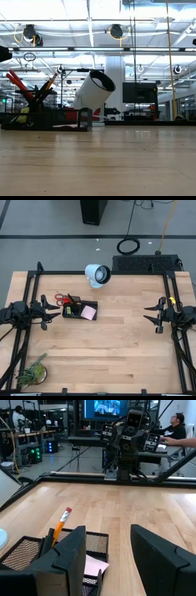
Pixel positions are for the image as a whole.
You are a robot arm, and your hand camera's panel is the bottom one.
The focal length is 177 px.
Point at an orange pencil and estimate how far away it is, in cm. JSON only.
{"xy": [61, 522], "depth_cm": 21.1}
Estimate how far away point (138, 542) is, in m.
0.090
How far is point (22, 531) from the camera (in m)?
0.429
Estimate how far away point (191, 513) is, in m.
0.514
